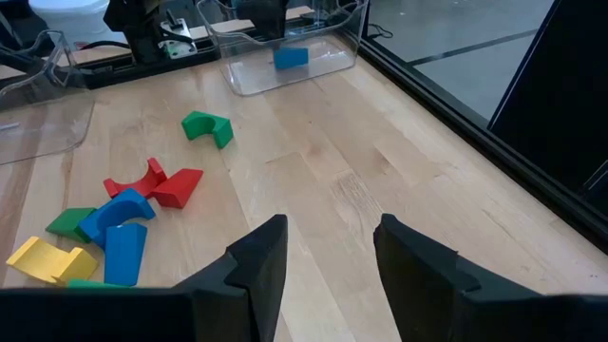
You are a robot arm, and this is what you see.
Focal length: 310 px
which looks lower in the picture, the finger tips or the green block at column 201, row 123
The finger tips.
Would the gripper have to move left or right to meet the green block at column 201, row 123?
Left.
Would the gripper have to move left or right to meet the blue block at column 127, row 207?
Left.
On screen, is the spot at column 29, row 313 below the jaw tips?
Yes.
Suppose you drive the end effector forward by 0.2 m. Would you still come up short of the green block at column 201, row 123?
Yes.
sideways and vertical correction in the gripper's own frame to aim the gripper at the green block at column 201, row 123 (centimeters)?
15.4 cm to the left, 3.1 cm down.
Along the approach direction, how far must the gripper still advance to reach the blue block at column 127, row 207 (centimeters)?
About 19.2 cm.
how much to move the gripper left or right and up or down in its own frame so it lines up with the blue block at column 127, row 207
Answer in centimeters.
19.8 cm to the left, 9.2 cm down.
